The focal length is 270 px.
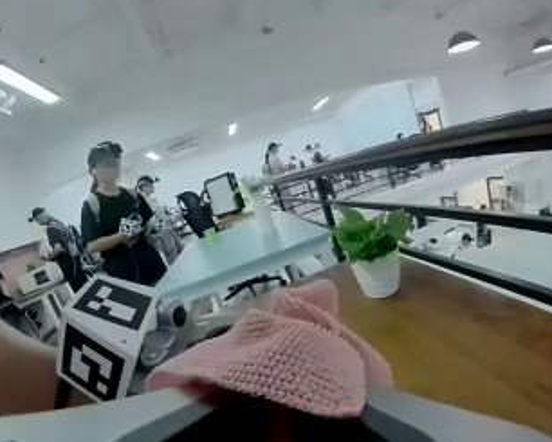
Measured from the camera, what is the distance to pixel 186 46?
11.785ft

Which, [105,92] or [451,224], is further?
[451,224]

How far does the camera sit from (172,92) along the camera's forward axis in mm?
3752

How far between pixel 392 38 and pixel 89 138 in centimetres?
526.3

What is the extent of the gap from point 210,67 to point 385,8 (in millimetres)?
3166

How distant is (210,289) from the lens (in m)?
1.047

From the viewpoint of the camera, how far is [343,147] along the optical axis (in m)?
5.063

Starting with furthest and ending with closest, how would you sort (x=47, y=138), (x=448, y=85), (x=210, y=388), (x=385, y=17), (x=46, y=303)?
(x=448, y=85) > (x=385, y=17) > (x=47, y=138) > (x=46, y=303) > (x=210, y=388)

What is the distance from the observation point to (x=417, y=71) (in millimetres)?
4417

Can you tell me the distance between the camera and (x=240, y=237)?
5.219 feet

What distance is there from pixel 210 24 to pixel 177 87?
101.8cm

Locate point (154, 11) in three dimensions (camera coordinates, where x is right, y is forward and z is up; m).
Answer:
(-1.431, 2.655, 2.475)

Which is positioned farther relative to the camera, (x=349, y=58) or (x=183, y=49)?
(x=349, y=58)

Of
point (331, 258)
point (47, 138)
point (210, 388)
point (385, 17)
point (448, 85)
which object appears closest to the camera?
point (210, 388)

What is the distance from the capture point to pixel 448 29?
4.180 meters

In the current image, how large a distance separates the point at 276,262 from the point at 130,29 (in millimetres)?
3556

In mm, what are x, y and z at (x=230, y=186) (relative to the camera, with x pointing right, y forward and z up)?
(-497, 2922, 374)

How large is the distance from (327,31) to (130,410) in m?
5.111

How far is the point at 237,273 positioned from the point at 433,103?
580.2 cm

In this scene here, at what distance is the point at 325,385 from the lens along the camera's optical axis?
79 mm

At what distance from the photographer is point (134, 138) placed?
3797 mm

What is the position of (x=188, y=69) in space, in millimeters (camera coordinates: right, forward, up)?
(-1296, 3708, 2255)
